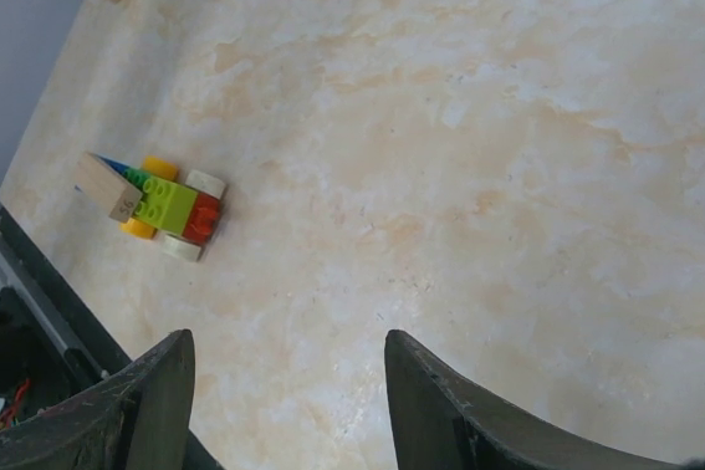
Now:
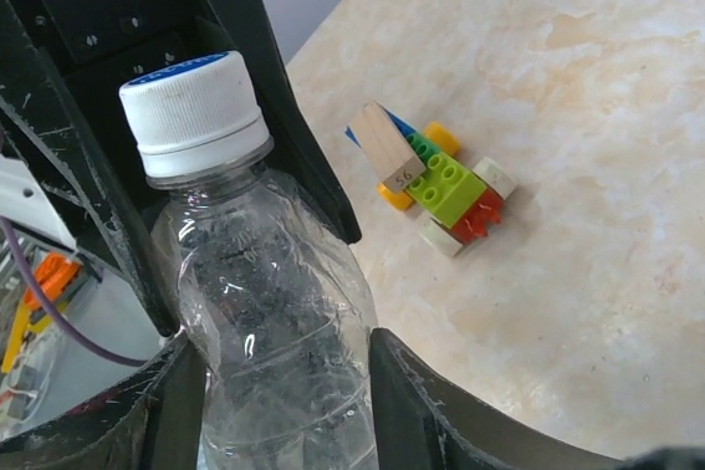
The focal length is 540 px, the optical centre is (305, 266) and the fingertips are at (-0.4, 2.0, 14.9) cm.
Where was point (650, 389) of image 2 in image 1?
[350, 297]
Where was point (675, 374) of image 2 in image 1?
[360, 279]
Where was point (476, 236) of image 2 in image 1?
[207, 235]
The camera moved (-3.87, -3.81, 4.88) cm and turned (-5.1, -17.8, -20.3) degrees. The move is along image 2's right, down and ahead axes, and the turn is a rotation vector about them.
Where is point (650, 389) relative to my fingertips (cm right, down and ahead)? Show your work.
In image 1: (350, 297)
Lens distortion: small
With the camera's turn undone = (350, 297) rotated by (5.1, 17.8, 20.3) degrees = (519, 296)
Shift in x = 519 - 650 = -131 px
Pixels from centre = 519 - 305 = 214 px
Depth = (focal length * move right - pixels from centre * move ahead) / shift = (540 * (-3.87) - 214 * 4.88) / (-131) = (-2089.8 - 1044.32) / (-131) = -3134.12 / (-131) = 23.9 cm
Right of the camera: about 15.5 cm
Down from the camera: about 5.6 cm
From the fingertips = (right, down, depth) - fingertips = (15.5, 5.6, 23.9) - (-0.4, 2.0, 14.9) = (15.9, 3.6, 9.0) cm
Between the fingers? no
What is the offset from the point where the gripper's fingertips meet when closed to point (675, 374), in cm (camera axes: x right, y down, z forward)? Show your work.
In image 1: (360, 279)
Lens distortion: small
With the camera's turn undone = (360, 279) rotated by (5.1, 17.8, 20.3) degrees = (537, 282)
Shift in x = 537 - 675 = -138 px
Pixels from centre = 537 - 305 = 232 px
Depth = (focal length * move right - pixels from centre * move ahead) / shift = (540 * (-3.87) - 232 * 4.88) / (-138) = (-2089.8 - 1132.16) / (-138) = -3221.96 / (-138) = 23.3 cm
Right of the camera: about 16.2 cm
Down from the camera: about 4.8 cm
From the fingertips = (right, down, depth) - fingertips = (16.2, 4.8, 23.3) - (-0.4, 2.0, 14.9) = (16.6, 2.8, 8.4) cm
Between the fingers? no
